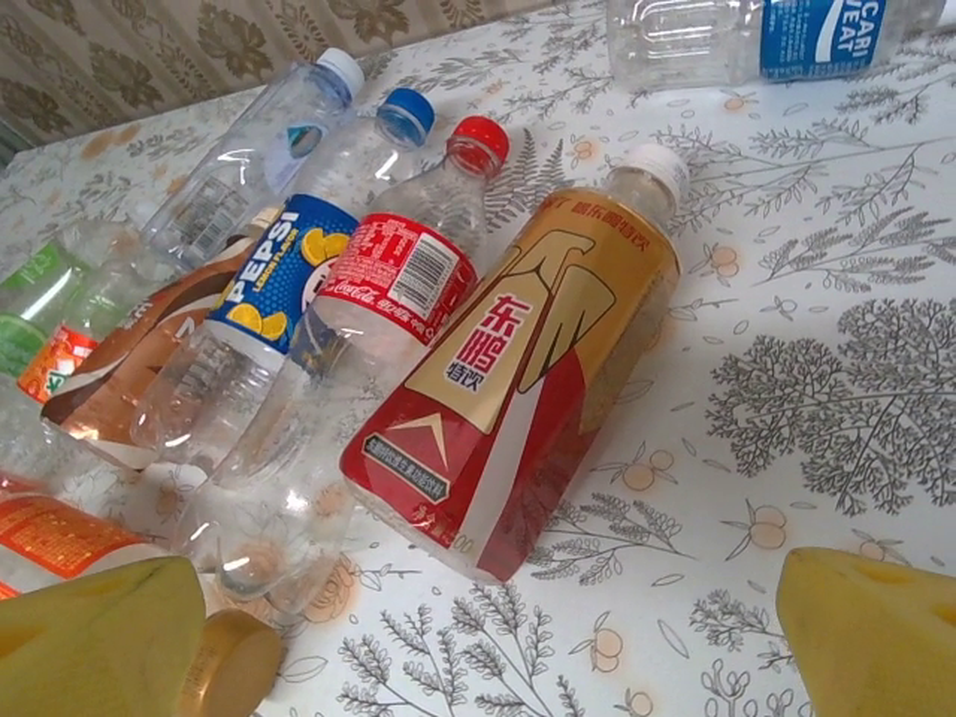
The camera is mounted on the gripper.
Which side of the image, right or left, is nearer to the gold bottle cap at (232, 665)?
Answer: left
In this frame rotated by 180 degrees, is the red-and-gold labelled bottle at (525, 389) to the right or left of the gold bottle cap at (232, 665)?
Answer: left
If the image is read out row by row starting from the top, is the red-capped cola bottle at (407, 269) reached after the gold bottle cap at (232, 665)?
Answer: no
